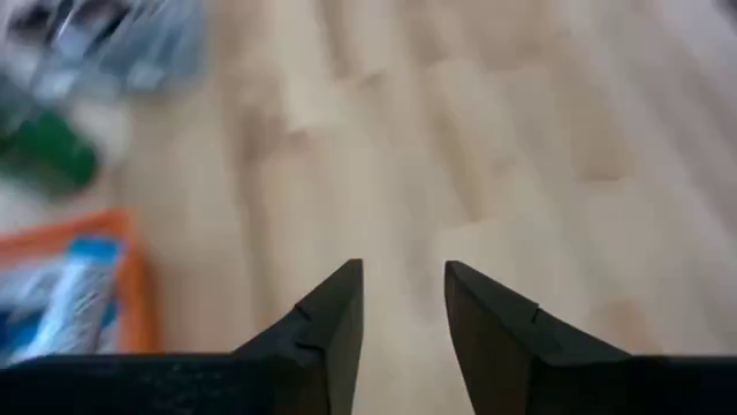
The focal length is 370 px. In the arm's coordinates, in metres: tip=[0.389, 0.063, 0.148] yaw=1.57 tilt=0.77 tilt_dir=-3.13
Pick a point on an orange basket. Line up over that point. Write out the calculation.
Orange basket: at (42, 242)
Going straight down, the gripper lands at: (390, 333)
Offset right in the picture ≈ -0.206 m
Offset up in the picture ≈ 0.045 m
Picture right, in the arm's axes = (cos(yaw), sin(yaw)) = (cos(1.57), sin(1.57)) = (0.001, 1.000)
Picture up, in the arm's axes = (-sin(yaw), cos(yaw)) = (-1.000, 0.001)
Move = offset right · picture right + offset up · picture up = -0.206 · (0.001, 1.000) + 0.045 · (-1.000, 0.001) = (-0.045, -0.206) m
New position = tip + move = (0.389, 0.063) + (-0.045, -0.206) = (0.344, -0.143) m
Distance to move = √((-0.045)² + (-0.206)²) = 0.211 m
Already lined up (within 0.02 m)? 0.211 ≥ 0.02, so no
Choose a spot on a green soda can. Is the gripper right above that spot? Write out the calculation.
Green soda can: at (50, 160)
Going straight down, the gripper lands at: (390, 333)
Offset right in the picture ≈ -0.225 m
Offset up in the picture ≈ 0.103 m
Picture right, in the arm's axes = (cos(yaw), sin(yaw)) = (cos(1.57), sin(1.57)) = (0.001, 1.000)
Picture up, in the arm's axes = (-sin(yaw), cos(yaw)) = (-1.000, 0.001)
Move = offset right · picture right + offset up · picture up = -0.225 · (0.001, 1.000) + 0.103 · (-1.000, 0.001) = (-0.103, -0.225) m
New position = tip + move = (0.389, 0.063) + (-0.103, -0.225) = (0.286, -0.162) m
Distance to move = √((-0.103)² + (-0.225)²) = 0.247 m
Lined up (within 0.02 m)? 0.247 ≥ 0.02, so no
